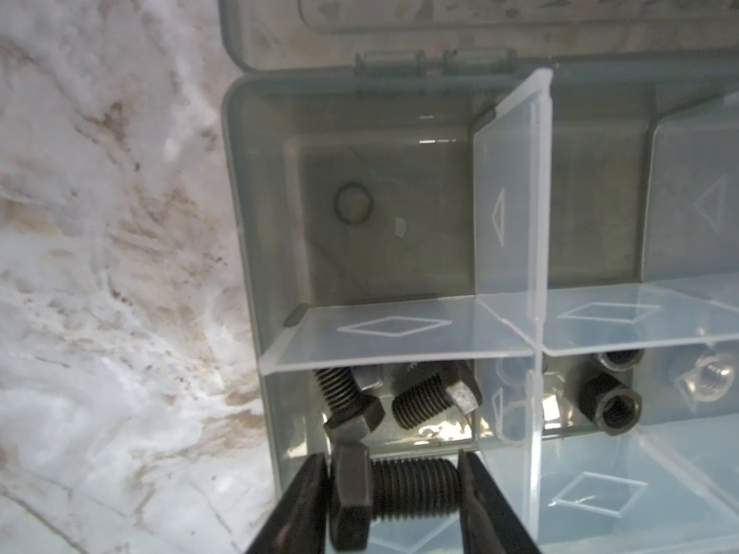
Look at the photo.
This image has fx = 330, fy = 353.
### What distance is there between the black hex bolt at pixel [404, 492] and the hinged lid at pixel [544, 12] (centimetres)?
16.0 cm.

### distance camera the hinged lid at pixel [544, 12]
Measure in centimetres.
12.3 cm.

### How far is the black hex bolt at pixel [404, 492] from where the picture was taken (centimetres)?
8.6 cm.

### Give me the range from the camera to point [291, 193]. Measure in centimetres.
13.1 cm.

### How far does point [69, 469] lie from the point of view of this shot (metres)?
0.156 m.

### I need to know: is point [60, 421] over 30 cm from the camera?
No.

